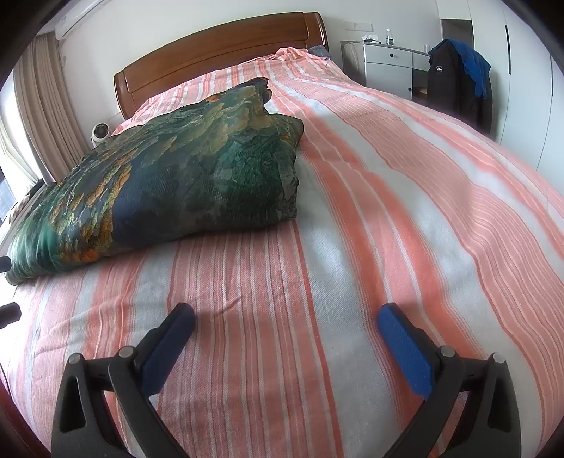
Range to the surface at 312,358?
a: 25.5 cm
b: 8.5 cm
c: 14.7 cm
b
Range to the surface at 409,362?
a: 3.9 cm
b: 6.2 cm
b
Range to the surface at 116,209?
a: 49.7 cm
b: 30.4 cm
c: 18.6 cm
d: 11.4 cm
d
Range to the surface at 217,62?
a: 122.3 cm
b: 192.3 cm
a
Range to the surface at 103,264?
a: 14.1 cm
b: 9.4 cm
a
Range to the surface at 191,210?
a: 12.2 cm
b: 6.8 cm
a
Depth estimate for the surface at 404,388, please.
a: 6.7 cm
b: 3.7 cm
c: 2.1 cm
a
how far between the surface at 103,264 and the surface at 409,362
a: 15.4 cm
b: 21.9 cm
b
